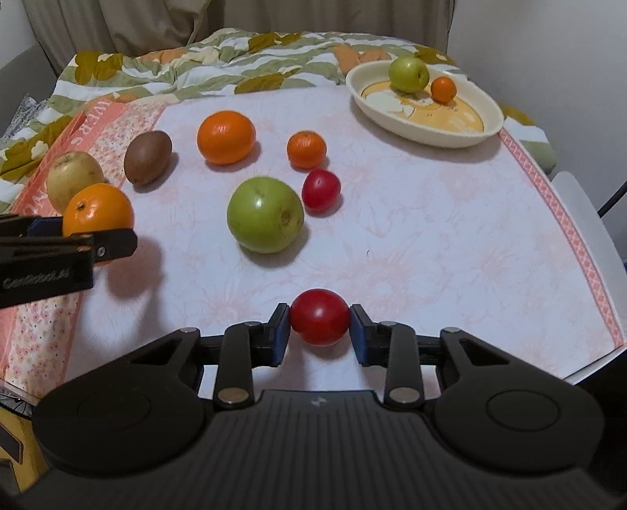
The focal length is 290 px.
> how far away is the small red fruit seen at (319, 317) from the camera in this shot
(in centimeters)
13.1 cm.
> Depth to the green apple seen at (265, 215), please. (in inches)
Somewhere near 7.1 in.
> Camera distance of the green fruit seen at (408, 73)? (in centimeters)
Its depth is about 31.9 cm.
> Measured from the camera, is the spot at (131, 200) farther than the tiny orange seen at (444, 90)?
nope
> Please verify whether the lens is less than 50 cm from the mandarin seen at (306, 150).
yep
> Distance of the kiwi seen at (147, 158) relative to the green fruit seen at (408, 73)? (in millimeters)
They're about 322 mm apart.
